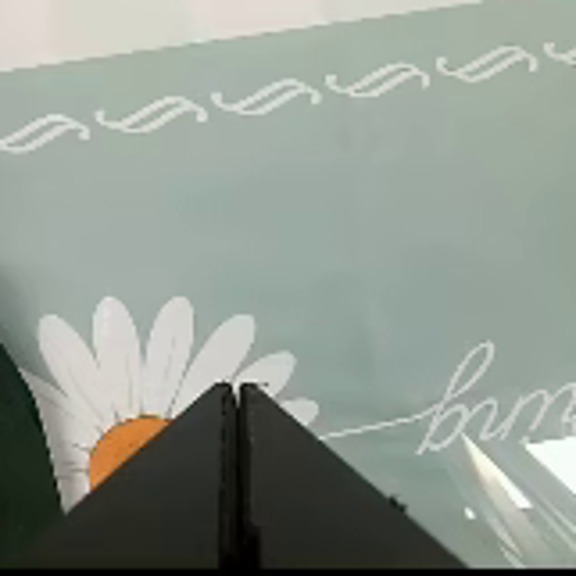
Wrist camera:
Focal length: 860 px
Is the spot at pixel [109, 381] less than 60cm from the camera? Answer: yes
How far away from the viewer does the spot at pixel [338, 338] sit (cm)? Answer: It's about 28.7cm away.
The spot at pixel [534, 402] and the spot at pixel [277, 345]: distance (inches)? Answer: Somewhere around 3.8in.
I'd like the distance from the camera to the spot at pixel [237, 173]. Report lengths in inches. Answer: Looks like 10.5in.
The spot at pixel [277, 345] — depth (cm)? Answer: Roughly 28.3cm.
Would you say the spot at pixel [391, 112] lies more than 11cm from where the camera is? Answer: yes
